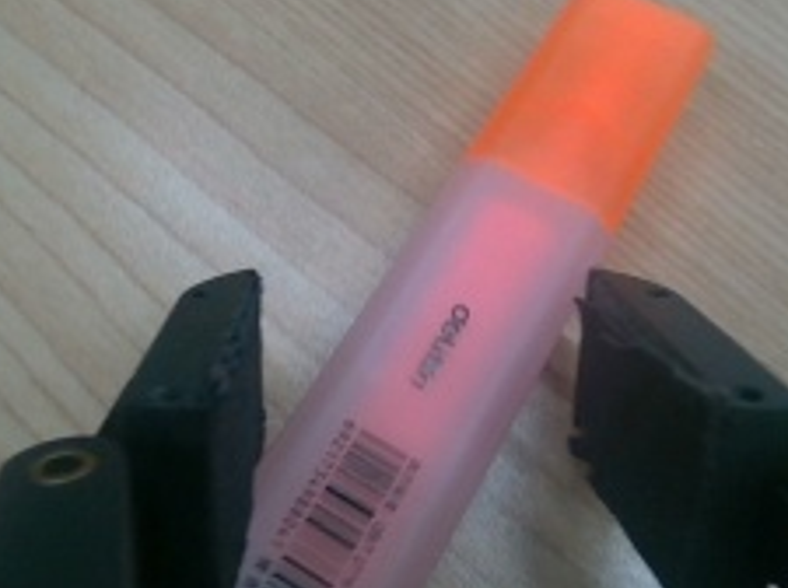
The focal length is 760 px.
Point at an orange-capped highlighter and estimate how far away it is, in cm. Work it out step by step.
Position in the image: (492, 302)
Opposite edges: (358, 323), (515, 408)
Apparent size = √((515 - 358)² + (408 - 323)²) = 179 px
True size ≈ 2.3 cm
Distance = focal length × true size / apparent size = 760 × 2.3 / 179 = 9.8 cm
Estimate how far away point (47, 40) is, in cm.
13.7
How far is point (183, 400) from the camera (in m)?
0.068
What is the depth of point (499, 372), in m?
0.098
